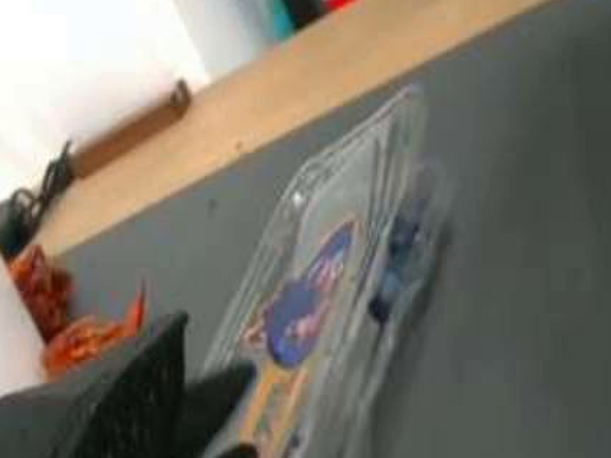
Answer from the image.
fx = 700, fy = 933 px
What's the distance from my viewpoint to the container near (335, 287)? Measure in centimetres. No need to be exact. It's about 31 cm away.
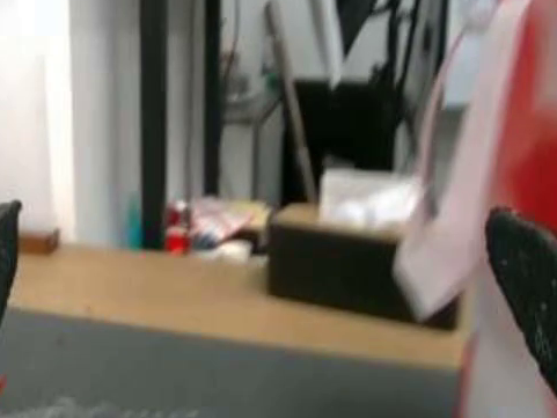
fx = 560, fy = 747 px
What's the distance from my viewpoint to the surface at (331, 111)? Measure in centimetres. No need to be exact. It's about 271 cm away.
